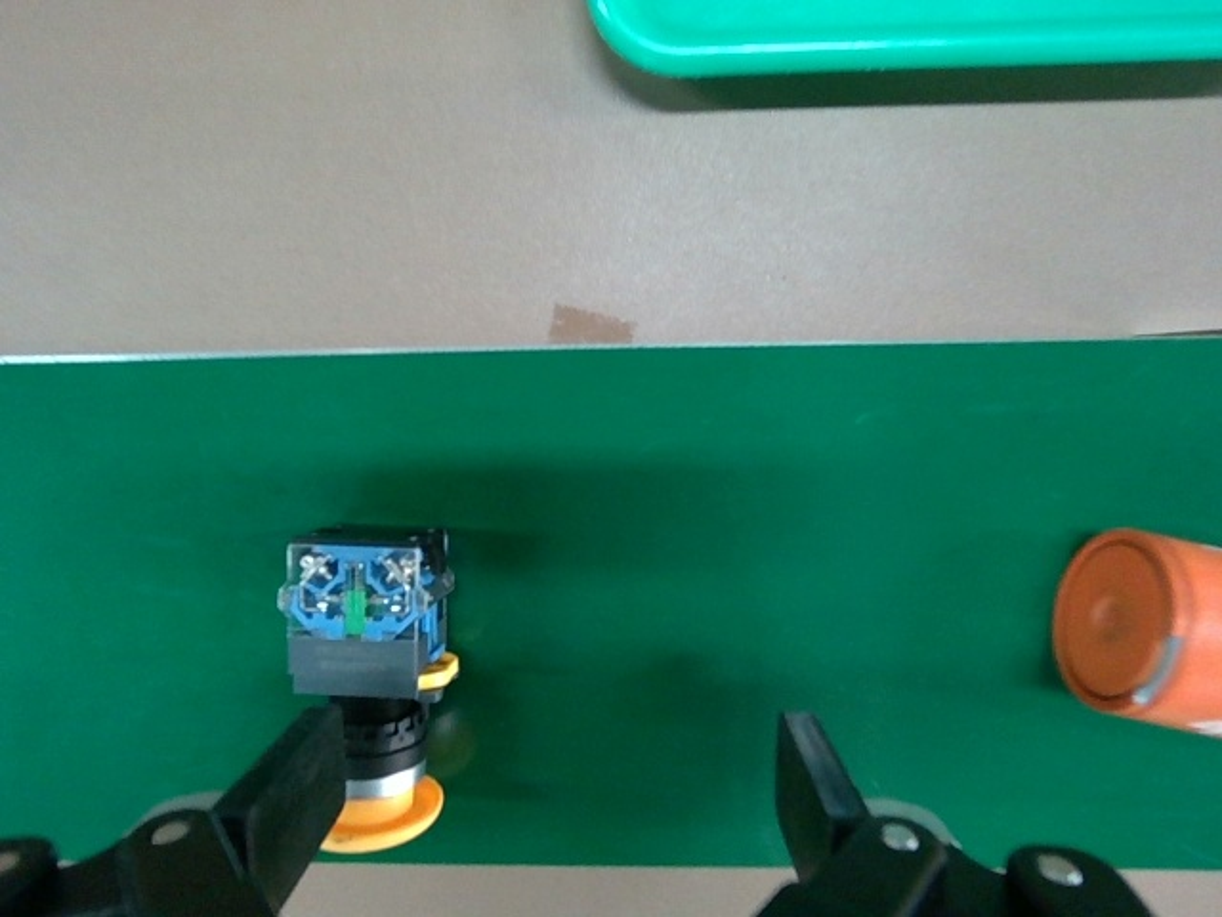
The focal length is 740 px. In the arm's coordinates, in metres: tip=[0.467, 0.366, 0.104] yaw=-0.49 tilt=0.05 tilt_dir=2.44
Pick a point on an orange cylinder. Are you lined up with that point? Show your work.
Orange cylinder: pixel (1138, 597)
Spot straight below the gripper: (582, 662)
Offset right in the image ≈ 0.134 m
Offset up in the image ≈ 0.026 m
Image right, in the arm's axes = (cos(yaw), sin(yaw)) = (cos(-0.49), sin(-0.49)) = (0.882, -0.471)
Image up, in the arm's axes = (-sin(yaw), cos(yaw)) = (0.471, 0.882)
Move = offset right × image right + offset up × image up = 0.134 × (0.882, -0.471) + 0.026 × (0.471, 0.882) = (0.130, -0.040) m
Target = tip + move = (0.467, 0.366) + (0.130, -0.040) = (0.597, 0.326) m
Length of the move = √(0.130² + (-0.040)²) = 0.136 m
Lined up (within 0.02 m)? 0.136 ≥ 0.02, so no
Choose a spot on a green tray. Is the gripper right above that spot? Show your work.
Green tray: pixel (669, 37)
Spot straight below the gripper: (582, 662)
Offset right in the image ≈ 0.026 m
Offset up in the image ≈ 0.185 m
Image right, in the arm's axes = (cos(yaw), sin(yaw)) = (cos(-0.49), sin(-0.49)) = (0.882, -0.471)
Image up, in the arm's axes = (-sin(yaw), cos(yaw)) = (0.471, 0.882)
Move = offset right × image right + offset up × image up = 0.026 × (0.882, -0.471) + 0.185 × (0.471, 0.882) = (0.110, 0.151) m
Target = tip + move = (0.467, 0.366) + (0.110, 0.151) = (0.577, 0.517) m
Length of the move = √(0.110² + 0.151²) = 0.187 m
Lined up (within 0.02 m)? 0.187 ≥ 0.02, so no
